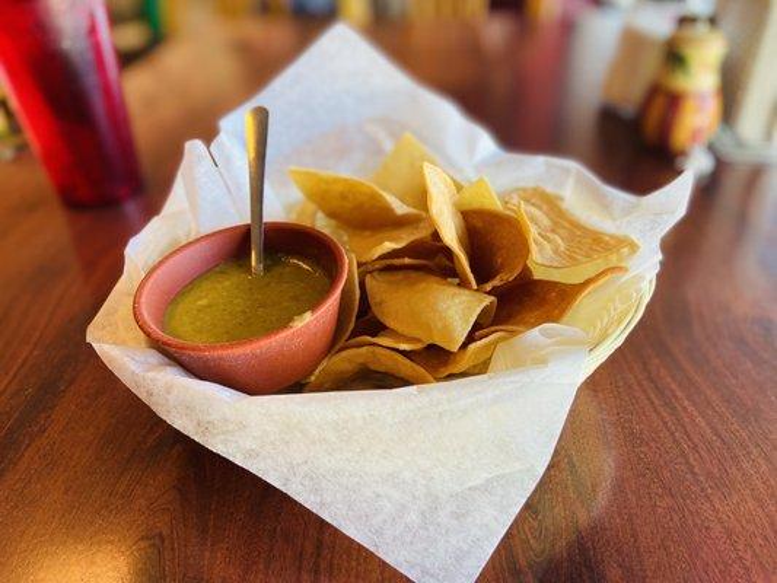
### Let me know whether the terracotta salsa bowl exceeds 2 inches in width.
Yes

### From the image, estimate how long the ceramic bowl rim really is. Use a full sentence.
Judging from the image, the ceramic bowl rim is about 3.9 inches long.

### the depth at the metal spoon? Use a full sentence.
The picture puts the metal spoon at a depth of 19.4 inches.

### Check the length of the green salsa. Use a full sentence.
The estimated length of the green salsa is 3.3 inches.

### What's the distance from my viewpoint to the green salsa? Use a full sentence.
The depth of the green salsa is 18.8 inches.

